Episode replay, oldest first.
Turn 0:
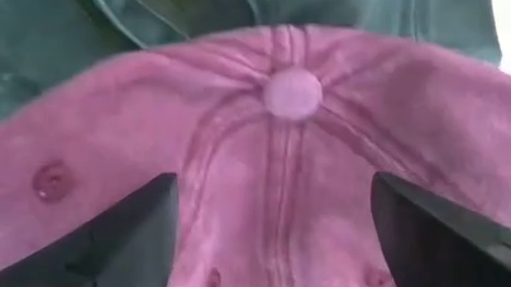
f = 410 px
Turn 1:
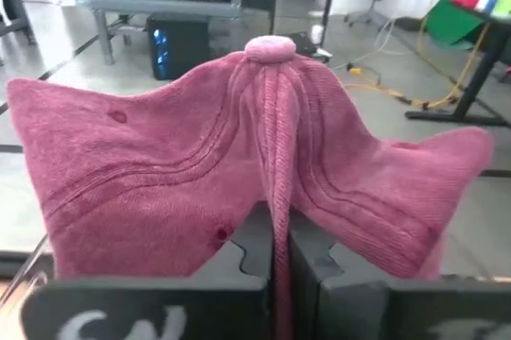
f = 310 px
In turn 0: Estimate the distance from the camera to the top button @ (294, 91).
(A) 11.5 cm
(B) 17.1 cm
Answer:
(A)
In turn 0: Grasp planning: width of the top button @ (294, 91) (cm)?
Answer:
1.6 cm
